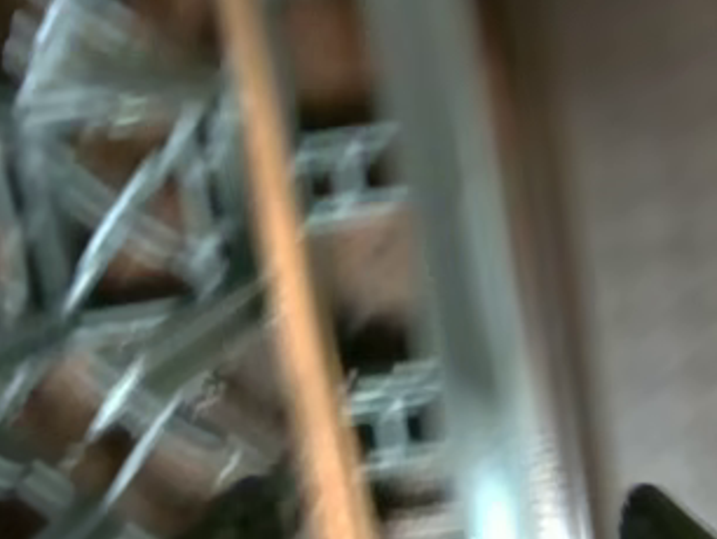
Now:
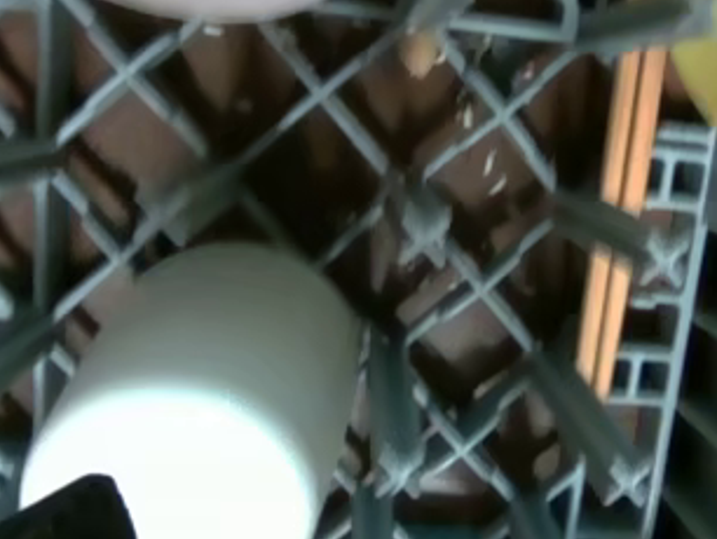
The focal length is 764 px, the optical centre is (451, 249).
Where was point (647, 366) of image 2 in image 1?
out of view
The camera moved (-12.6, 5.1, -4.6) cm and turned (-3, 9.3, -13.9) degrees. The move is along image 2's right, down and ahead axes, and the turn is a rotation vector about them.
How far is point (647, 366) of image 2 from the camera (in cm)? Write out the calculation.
In image 1: out of view, so can't triangulate
Estimated depth: about 26.1 cm
